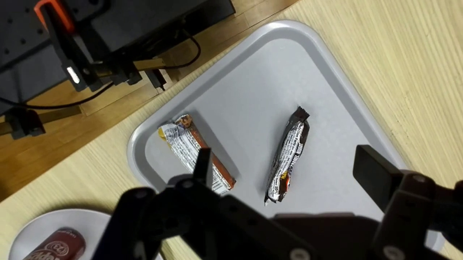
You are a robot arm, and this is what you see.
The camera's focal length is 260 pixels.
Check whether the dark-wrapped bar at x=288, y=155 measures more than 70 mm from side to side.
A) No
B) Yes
A

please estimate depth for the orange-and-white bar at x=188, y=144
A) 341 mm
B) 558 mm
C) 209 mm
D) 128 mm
A

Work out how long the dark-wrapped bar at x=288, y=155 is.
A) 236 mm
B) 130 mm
B

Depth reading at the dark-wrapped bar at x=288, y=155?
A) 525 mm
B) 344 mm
B

